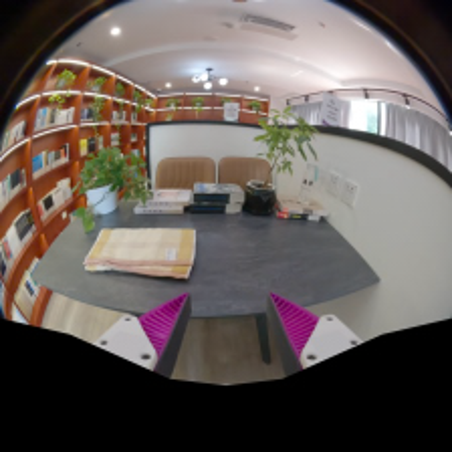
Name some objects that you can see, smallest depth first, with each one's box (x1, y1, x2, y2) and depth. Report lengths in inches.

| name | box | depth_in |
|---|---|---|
| green potted plant | [73, 147, 151, 232] | 21.6 |
| white wall socket | [341, 180, 359, 208] | 22.5 |
| white plant pot | [87, 186, 117, 214] | 23.9 |
| white wall socket | [329, 172, 343, 198] | 25.8 |
| book | [194, 184, 244, 204] | 26.9 |
| black plant pot | [244, 180, 276, 216] | 27.5 |
| brown chair | [155, 157, 216, 190] | 44.0 |
| brown chair | [218, 157, 270, 190] | 48.8 |
| ceiling light | [192, 69, 228, 89] | 79.7 |
| green potted plant | [165, 99, 182, 111] | 150.9 |
| green potted plant | [192, 97, 204, 117] | 154.2 |
| green potted plant | [248, 101, 262, 113] | 157.4 |

